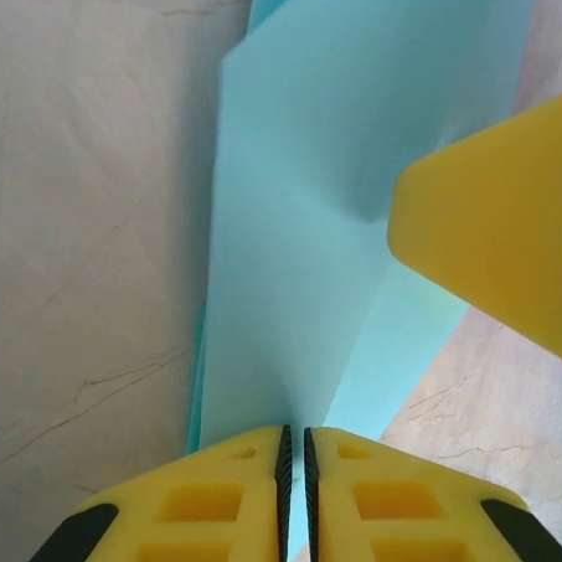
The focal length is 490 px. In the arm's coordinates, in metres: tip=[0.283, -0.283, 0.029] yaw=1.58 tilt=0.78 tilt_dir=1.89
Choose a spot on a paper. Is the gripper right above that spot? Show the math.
Paper: pixel (376, 66)
Spot straight below the gripper: (260, 428)
Offset right in the image ~ 0.030 m
Offset up in the image ~ 0.073 m
Image right, in the arm's axes = (cos(yaw), sin(yaw)) = (cos(1.58), sin(1.58)) = (-0.009, 1.000)
Image up, in the arm's axes = (-sin(yaw), cos(yaw)) = (-1.000, -0.009)
Move = offset right * image right + offset up * image up = 0.030 * (-0.009, 1.000) + 0.073 * (-1.000, -0.009) = (-0.073, 0.029) m
Goal = tip + move = (0.283, -0.283) + (-0.073, 0.029) = (0.210, -0.254) m
Distance to move = sqrt((-0.073)**2 + 0.029**2) = 0.079 m
Lined up (within 0.02 m)? 0.079 >= 0.02, so no
